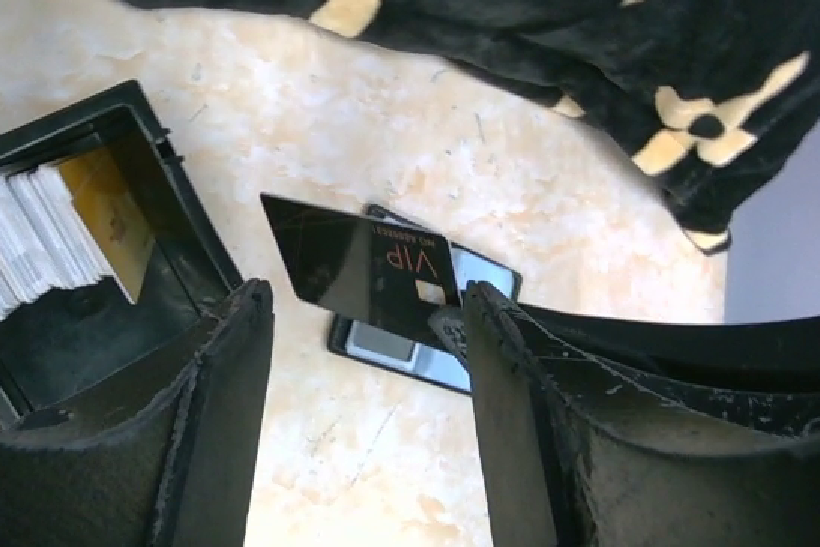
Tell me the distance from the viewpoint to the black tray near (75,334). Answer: about 347 mm
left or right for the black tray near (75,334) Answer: left
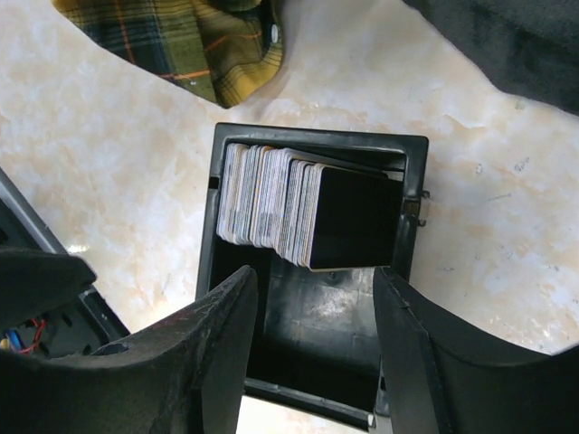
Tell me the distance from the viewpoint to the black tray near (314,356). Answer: about 287 mm
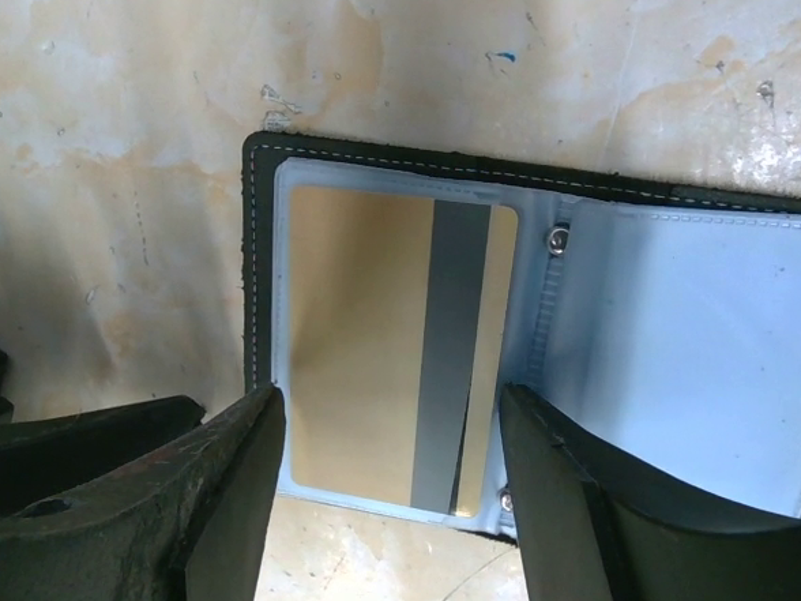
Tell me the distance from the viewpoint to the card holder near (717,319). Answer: about 125 mm
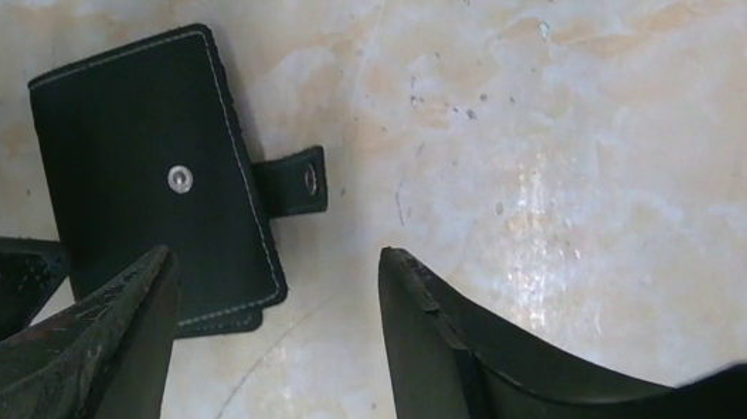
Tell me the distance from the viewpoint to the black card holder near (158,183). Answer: about 220 mm
